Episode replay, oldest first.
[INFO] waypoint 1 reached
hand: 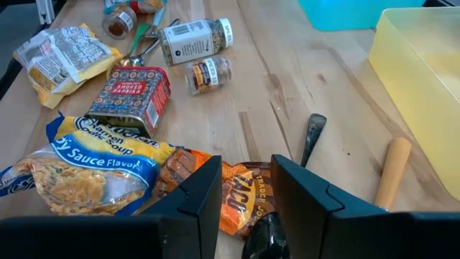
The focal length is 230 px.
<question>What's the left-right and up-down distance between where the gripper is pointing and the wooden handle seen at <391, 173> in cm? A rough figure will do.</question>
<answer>15 right / 6 down</answer>
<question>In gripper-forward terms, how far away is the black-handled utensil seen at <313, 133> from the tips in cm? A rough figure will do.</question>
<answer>15</answer>
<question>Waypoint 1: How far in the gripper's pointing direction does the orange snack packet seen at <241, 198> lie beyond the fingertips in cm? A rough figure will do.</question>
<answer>8</answer>
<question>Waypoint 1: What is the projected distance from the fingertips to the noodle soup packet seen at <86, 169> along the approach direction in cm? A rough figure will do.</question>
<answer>7</answer>
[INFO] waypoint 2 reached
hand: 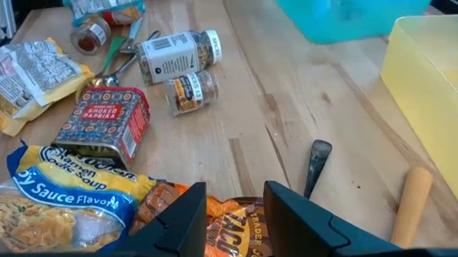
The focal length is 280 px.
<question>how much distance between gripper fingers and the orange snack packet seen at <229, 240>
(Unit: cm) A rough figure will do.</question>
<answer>11</answer>
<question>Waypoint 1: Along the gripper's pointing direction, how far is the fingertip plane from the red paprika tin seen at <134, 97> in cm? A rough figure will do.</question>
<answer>15</answer>
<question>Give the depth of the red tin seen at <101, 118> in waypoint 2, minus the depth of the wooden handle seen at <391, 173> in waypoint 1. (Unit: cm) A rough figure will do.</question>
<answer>4</answer>
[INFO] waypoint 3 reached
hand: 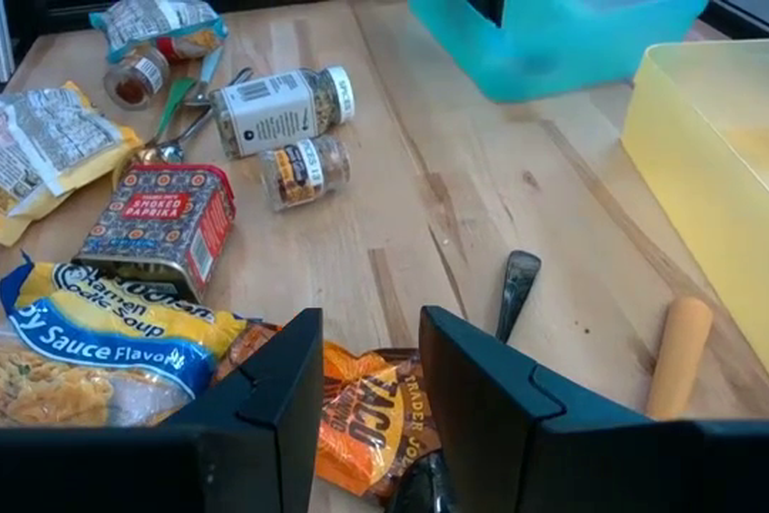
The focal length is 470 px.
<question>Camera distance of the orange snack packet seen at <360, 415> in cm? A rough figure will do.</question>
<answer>21</answer>
